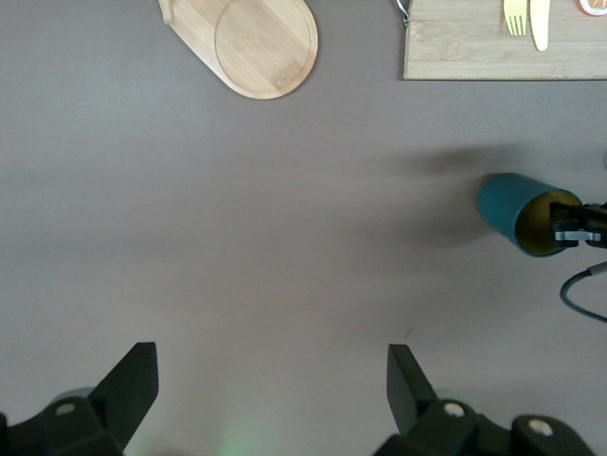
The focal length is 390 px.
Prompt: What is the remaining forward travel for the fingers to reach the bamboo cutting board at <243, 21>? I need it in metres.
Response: 0.340 m in the pointing direction.

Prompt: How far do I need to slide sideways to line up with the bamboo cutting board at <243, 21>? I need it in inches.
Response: My estimate is 2.2 in to the left.

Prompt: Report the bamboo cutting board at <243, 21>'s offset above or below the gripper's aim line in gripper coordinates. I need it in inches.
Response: Move 10.8 in up.

